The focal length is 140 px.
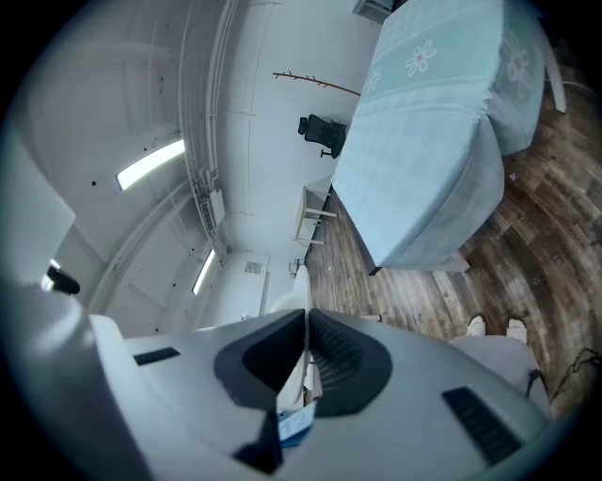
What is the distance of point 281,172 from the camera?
3.060 meters

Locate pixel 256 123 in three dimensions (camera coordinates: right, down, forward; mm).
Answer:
(-994, -2371, 2274)

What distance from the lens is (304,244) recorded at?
4793mm

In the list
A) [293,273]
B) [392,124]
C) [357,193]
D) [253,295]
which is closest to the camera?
[392,124]

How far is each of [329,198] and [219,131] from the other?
9.921 feet

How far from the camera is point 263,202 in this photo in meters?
3.648

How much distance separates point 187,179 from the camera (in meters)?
2.454

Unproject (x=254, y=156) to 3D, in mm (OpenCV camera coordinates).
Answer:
(-1144, -1895, 2776)

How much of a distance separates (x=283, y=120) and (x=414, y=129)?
2969 mm

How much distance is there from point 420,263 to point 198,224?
4482mm

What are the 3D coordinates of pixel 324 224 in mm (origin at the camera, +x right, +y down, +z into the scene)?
(477, -425, 3655)

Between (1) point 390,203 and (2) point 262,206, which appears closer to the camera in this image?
(1) point 390,203

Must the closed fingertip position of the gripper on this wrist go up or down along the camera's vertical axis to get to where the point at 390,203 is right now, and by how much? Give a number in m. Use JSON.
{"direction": "up", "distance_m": 0.162}

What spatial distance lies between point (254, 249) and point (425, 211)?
5.317 m

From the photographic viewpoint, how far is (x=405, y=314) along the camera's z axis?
36.89 inches

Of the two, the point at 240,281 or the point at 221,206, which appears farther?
the point at 240,281

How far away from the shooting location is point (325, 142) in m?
2.281

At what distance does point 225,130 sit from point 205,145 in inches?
20.80

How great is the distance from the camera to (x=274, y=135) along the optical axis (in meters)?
2.470

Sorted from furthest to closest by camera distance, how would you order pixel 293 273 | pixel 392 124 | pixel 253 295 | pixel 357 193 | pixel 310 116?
pixel 293 273, pixel 253 295, pixel 310 116, pixel 357 193, pixel 392 124

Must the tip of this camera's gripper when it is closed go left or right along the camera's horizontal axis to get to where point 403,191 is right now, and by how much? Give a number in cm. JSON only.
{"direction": "right", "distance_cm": 26.3}

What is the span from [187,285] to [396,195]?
4.347m

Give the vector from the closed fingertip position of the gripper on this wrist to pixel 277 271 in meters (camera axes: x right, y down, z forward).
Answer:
(-1.000, 1.027, 4.726)

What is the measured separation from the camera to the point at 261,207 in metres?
3.754

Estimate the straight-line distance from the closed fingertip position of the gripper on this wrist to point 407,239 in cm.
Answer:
33.1

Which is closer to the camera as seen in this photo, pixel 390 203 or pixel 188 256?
pixel 390 203

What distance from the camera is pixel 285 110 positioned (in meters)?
2.115
